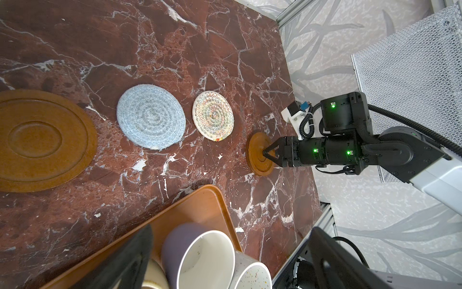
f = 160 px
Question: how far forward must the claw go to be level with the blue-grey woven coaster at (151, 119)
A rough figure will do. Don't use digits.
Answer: Two hundred millimetres

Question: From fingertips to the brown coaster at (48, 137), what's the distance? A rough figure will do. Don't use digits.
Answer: Two hundred forty-six millimetres

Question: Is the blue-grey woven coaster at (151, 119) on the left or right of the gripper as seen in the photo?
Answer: Left

